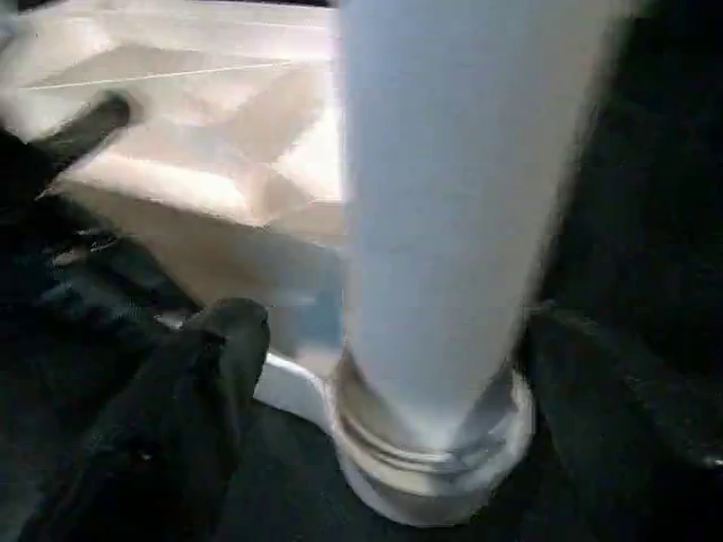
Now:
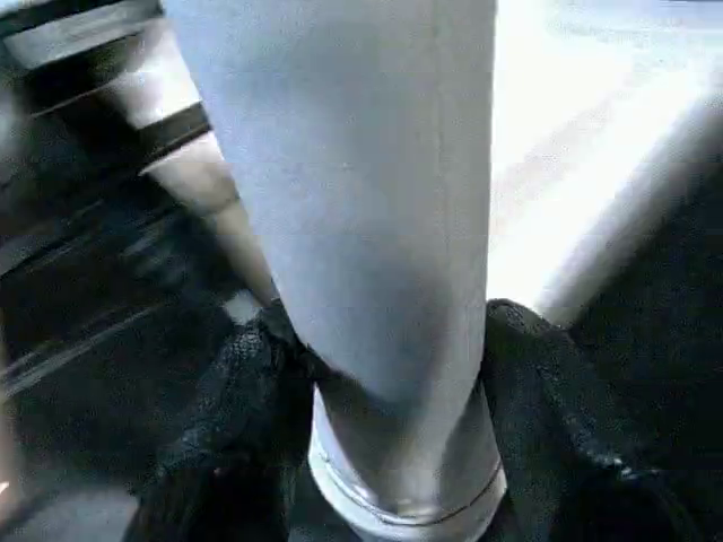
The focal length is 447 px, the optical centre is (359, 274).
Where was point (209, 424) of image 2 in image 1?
on the gripper
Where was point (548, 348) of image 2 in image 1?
on the gripper
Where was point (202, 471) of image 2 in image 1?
on the gripper
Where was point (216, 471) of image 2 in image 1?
on the gripper
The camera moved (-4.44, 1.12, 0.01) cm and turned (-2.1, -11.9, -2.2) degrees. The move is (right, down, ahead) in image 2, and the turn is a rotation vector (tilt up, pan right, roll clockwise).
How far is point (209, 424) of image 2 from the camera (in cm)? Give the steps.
In image 1: it moves with the camera, so can't triangulate
Depth by eye ≈ 6.8 cm
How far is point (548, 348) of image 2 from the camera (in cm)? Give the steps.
In image 1: it moves with the camera, so can't triangulate
Depth by eye ≈ 8.2 cm
